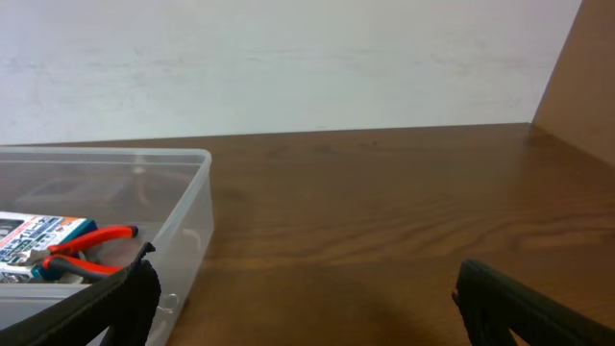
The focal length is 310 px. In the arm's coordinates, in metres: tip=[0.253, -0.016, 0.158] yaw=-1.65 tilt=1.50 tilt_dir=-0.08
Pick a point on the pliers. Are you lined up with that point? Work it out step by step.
Pliers: pixel (56, 259)
Where the gripper would land if lowered vertically: below the picture
Offset right in the picture: about -0.241 m
Offset up in the picture: about 0.147 m
Picture right, in the arm's axes = (cos(yaw), sin(yaw)) = (cos(-1.65), sin(-1.65)) = (-0.079, -0.997)
Picture up, in the arm's axes = (-sin(yaw), cos(yaw)) = (0.997, -0.079)
Move = offset right * picture right + offset up * picture up = -0.241 * (-0.079, -0.997) + 0.147 * (0.997, -0.079) = (0.166, 0.229) m
Target = tip + move = (0.253, -0.016) + (0.166, 0.229) = (0.419, 0.213) m
Length of the move = sqrt(0.166^2 + 0.229^2) = 0.283 m
Lined up (within 0.02 m)? 0.283 >= 0.02, so no
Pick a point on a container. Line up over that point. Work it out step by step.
Container: pixel (118, 186)
Where the gripper would land if lowered vertically: below the picture
Offset right in the picture: about -0.233 m
Offset up in the picture: about 0.254 m
Picture right, in the arm's axes = (cos(yaw), sin(yaw)) = (cos(-1.65), sin(-1.65)) = (-0.079, -0.997)
Picture up, in the arm's axes = (-sin(yaw), cos(yaw)) = (0.997, -0.079)
Move = offset right * picture right + offset up * picture up = -0.233 * (-0.079, -0.997) + 0.254 * (0.997, -0.079) = (0.272, 0.212) m
Target = tip + move = (0.253, -0.016) + (0.272, 0.212) = (0.525, 0.196) m
Length of the move = sqrt(0.272^2 + 0.212^2) = 0.345 m
Lined up already (within 0.02 m)? 0.345 >= 0.02, so no
